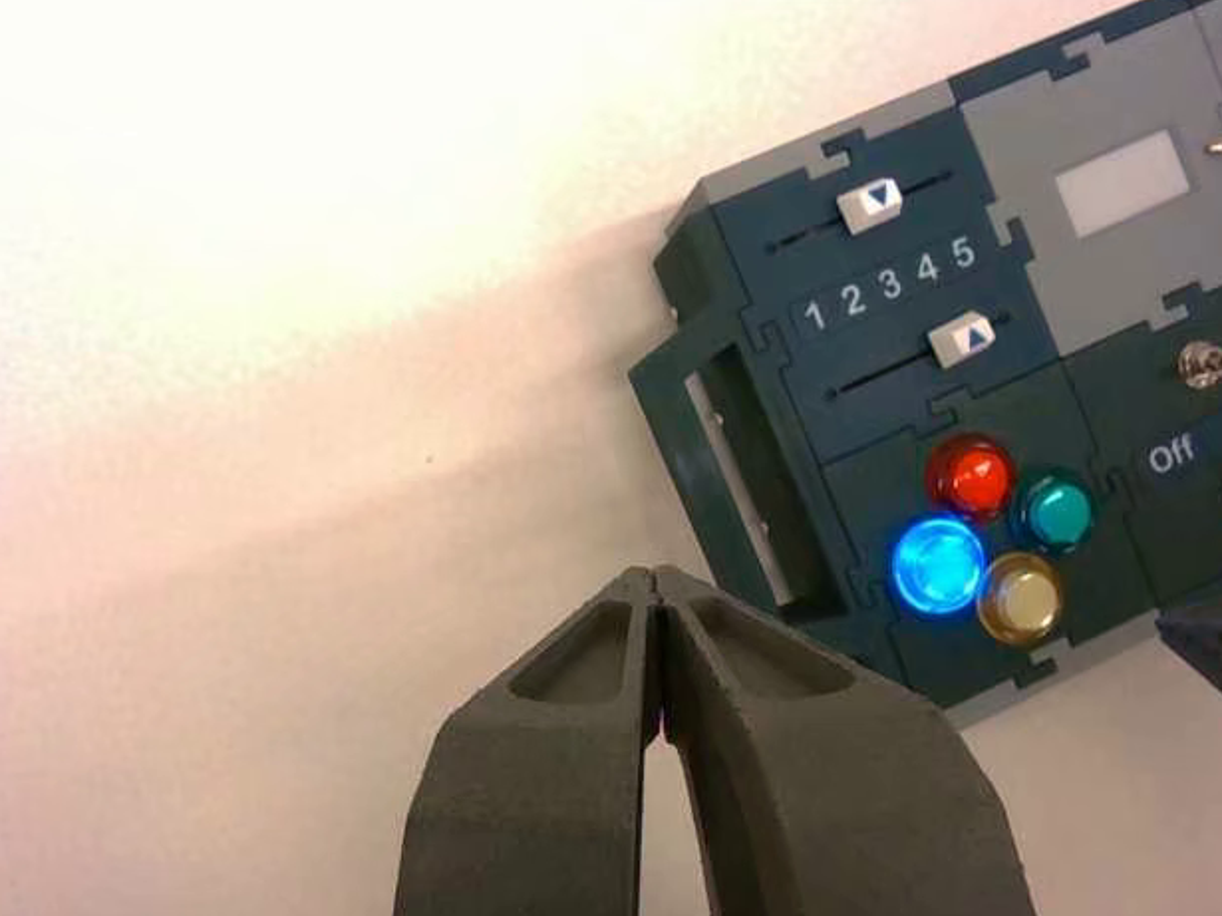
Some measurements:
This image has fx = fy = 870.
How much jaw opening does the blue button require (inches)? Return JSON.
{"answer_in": 1.4}

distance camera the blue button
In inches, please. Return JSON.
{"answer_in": 11.8}

